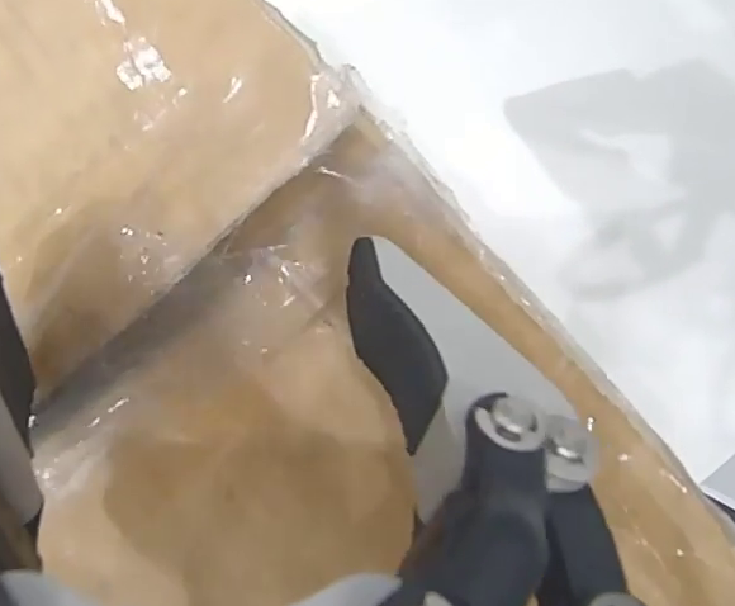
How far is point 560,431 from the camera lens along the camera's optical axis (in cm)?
9.5

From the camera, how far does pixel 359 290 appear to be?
0.110m

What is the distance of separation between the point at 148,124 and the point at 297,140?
3.3 cm

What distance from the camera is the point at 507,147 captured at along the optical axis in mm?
290

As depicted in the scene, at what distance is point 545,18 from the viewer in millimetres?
290

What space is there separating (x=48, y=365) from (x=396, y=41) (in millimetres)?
236

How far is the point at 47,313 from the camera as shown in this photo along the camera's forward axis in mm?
119

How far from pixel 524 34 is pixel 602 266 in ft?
0.359

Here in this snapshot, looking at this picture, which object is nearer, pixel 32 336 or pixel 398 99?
pixel 32 336

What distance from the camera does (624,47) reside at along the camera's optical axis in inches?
11.41

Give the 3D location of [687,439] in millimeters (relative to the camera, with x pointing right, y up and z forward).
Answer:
(126, -54, 287)

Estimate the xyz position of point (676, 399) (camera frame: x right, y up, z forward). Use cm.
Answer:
(12.2, -3.8, 28.7)

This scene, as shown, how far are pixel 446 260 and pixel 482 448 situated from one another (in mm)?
43

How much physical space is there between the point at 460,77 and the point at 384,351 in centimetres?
21.9

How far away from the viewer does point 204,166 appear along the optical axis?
11.8cm

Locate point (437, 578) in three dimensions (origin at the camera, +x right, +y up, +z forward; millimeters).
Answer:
(7, -30, 73)

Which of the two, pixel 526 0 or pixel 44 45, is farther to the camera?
pixel 526 0

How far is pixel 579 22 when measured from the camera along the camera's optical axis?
0.290 m

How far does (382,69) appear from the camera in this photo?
29.0cm

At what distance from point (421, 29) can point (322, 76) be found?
194 millimetres
